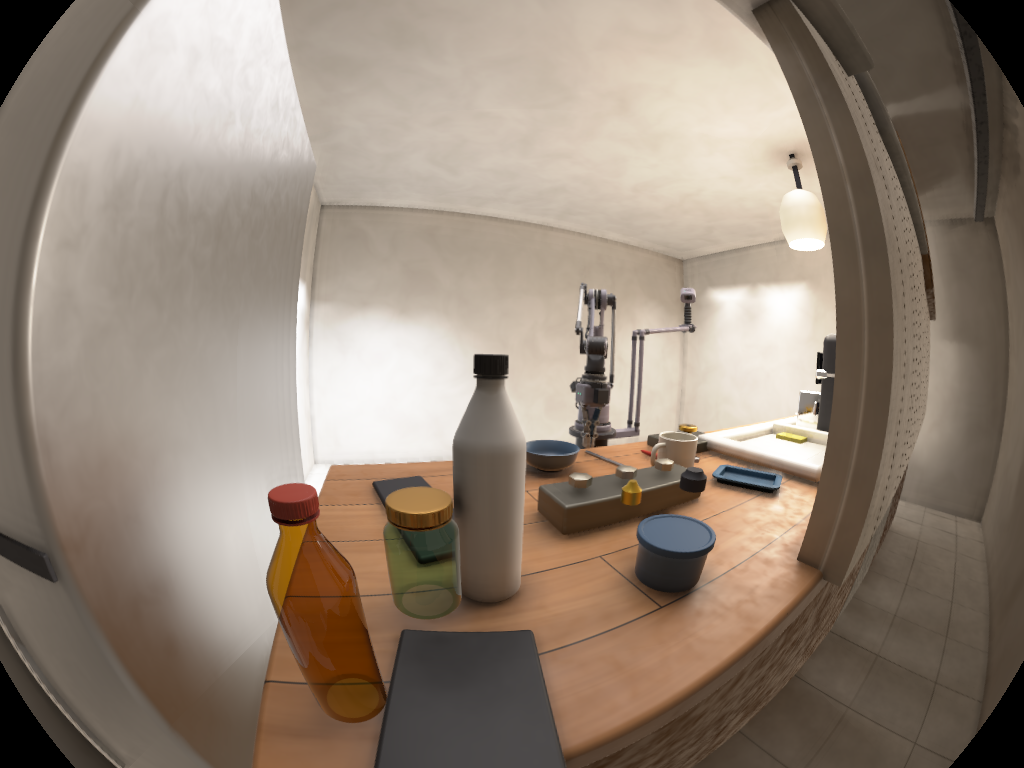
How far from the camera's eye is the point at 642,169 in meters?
2.270

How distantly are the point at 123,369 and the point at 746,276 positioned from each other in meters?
4.993

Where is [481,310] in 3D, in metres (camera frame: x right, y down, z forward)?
(-0.321, -0.773, 3.624)

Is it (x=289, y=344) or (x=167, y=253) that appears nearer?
(x=167, y=253)

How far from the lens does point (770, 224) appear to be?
2725 mm

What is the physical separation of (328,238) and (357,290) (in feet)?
2.110

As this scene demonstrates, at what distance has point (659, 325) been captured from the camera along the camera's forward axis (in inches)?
178.30

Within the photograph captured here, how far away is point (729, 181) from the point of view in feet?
7.037

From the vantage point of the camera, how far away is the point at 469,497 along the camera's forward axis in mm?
301

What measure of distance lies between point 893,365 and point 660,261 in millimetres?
4866

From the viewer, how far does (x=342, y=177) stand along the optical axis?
2396 mm

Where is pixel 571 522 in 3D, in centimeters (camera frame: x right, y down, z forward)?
(8.3, 19.2, 45.7)

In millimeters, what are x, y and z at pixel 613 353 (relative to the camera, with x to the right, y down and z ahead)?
(360, -108, 1206)

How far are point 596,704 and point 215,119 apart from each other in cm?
90.1

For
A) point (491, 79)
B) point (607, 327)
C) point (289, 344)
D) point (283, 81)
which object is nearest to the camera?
point (283, 81)

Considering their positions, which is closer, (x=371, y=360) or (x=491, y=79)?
(x=491, y=79)

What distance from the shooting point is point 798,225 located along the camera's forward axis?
1506 millimetres

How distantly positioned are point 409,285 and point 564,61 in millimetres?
2557

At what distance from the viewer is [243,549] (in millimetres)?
545

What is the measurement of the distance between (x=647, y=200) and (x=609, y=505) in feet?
10.615

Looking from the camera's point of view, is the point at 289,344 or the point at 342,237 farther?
the point at 342,237

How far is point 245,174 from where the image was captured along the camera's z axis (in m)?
0.505

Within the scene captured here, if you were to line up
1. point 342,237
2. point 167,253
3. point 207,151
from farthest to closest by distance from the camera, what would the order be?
1. point 342,237
2. point 207,151
3. point 167,253
